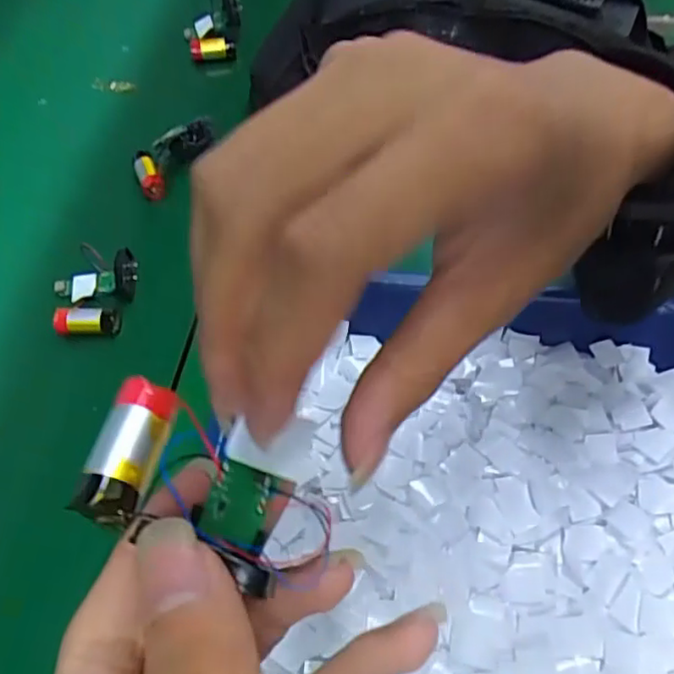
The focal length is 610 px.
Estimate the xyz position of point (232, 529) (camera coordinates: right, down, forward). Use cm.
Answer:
(-2.4, 4.4, 13.9)

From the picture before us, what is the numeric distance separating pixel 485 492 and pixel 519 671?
0.074m

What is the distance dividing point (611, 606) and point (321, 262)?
0.230 m

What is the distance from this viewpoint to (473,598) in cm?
26.0

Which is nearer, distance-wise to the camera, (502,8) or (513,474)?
(513,474)

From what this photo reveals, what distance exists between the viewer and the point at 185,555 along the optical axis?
116mm

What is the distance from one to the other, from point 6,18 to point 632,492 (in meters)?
0.880

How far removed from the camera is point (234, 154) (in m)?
0.142

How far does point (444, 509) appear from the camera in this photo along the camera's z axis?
0.893ft

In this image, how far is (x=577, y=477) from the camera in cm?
29.0

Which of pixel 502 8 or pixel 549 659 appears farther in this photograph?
pixel 502 8

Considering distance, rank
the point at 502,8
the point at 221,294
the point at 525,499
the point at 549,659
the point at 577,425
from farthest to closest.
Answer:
the point at 502,8 → the point at 577,425 → the point at 525,499 → the point at 549,659 → the point at 221,294

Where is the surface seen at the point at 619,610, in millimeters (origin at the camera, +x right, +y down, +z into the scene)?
(120, 117, 259)

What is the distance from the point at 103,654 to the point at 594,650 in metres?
0.209

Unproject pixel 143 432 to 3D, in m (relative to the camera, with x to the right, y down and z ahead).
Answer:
(-0.048, 0.024, 0.150)

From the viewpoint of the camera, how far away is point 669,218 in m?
0.221

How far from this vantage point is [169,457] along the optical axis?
14.8 centimetres

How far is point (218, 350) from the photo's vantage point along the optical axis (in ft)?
0.457

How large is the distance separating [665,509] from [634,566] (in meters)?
0.031

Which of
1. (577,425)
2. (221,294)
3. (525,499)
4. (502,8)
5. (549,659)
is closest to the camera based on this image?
(221,294)

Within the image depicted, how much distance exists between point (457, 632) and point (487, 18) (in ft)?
1.214

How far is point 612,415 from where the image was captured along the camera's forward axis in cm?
31.0

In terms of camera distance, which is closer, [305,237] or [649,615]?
[305,237]
